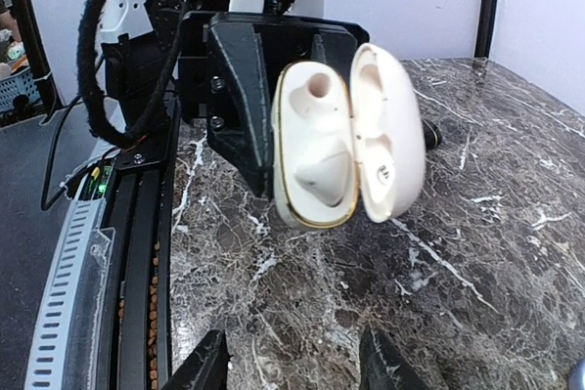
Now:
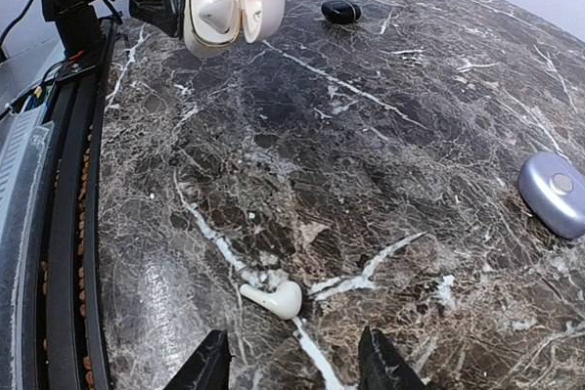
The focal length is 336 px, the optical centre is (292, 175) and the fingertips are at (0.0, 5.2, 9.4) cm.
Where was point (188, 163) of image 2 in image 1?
[267, 333]
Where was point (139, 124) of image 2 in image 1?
[211, 265]
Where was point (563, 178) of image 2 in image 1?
out of view
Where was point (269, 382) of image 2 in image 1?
out of view
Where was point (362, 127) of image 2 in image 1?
[439, 310]
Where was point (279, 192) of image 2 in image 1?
[356, 383]
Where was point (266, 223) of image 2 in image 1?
out of view
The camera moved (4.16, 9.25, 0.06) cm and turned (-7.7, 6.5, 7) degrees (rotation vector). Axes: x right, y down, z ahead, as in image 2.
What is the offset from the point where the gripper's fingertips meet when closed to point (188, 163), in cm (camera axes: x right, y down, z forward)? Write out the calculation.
Same point in image 1: (267, 333)
Lens distortion: too large to triangulate
Depth by eye ~ 22.7 cm
Right of the camera ~ -7.3 cm
Down from the camera ~ -0.8 cm
Offset = (right, down, depth) - fingertips = (-7.3, -0.8, 22.7) - (0.0, 5.2, 9.4) = (-7.3, -6.0, 13.3) cm
If I closed now, would that point be between the fingertips? no
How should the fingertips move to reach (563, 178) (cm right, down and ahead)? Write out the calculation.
Same point in image 1: out of view, so can't triangulate
Depth by eye ~ 15.9 cm
Right of the camera ~ 16.6 cm
Down from the camera ~ 0.2 cm
Offset = (right, down, depth) - fingertips = (16.6, 0.2, 15.9) - (0.0, 5.2, 9.4) = (16.6, -5.0, 6.5) cm
If I closed now, would that point be between the fingertips? no
